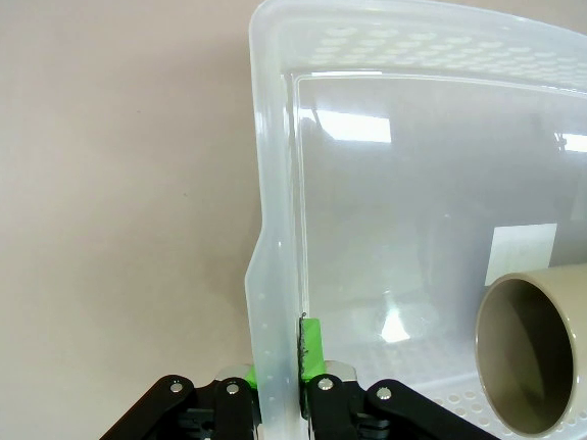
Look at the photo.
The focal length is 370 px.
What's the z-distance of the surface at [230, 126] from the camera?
0.188 m
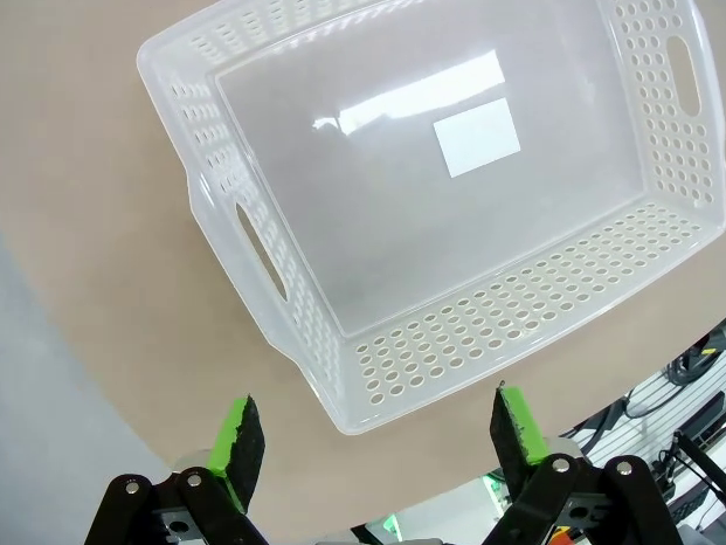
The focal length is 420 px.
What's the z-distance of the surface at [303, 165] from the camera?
0.234 m
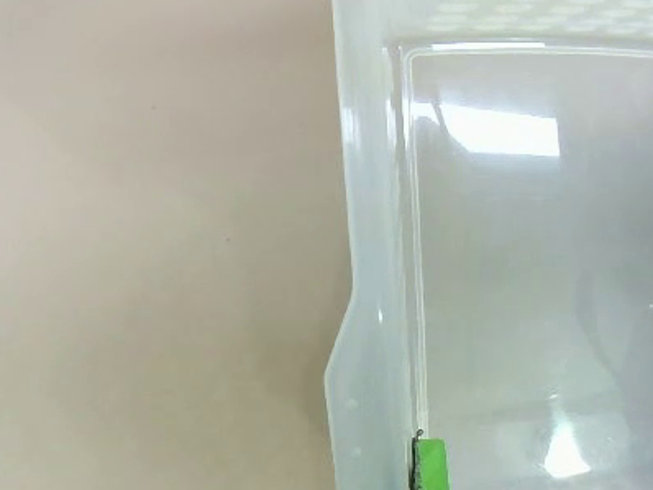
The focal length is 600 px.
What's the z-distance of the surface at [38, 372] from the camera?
0.236 m
